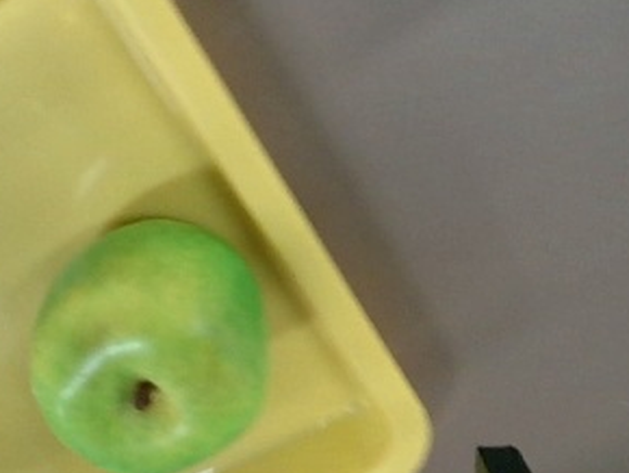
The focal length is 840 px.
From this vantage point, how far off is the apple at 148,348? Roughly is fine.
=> about 10 in
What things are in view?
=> A green apple, a yellow tray, a grey surface and a small black object at the bottom edge.
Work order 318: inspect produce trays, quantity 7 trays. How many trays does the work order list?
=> The work order lists 7 trays.
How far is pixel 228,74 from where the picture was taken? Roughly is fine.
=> about 11 in
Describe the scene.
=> A green apple sits inside a shallow yellow tray with a raised rim, on the left side of the view. The tray rests on a plain grey surface, and a small black object pokes in at the bottom edge. The image is slightly blurry.
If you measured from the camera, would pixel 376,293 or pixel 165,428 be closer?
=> pixel 165,428
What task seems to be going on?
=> Picking or placing fruit
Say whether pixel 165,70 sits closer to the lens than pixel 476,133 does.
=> yep
